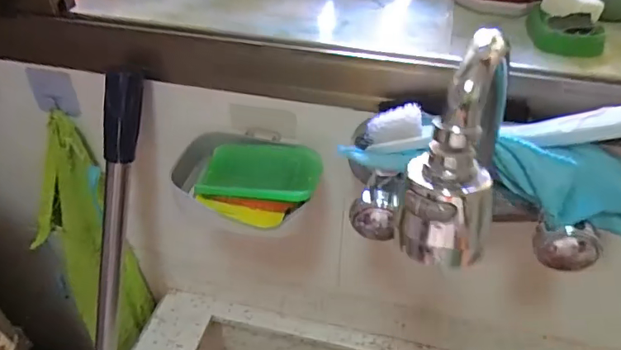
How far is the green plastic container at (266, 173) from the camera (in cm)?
45.7
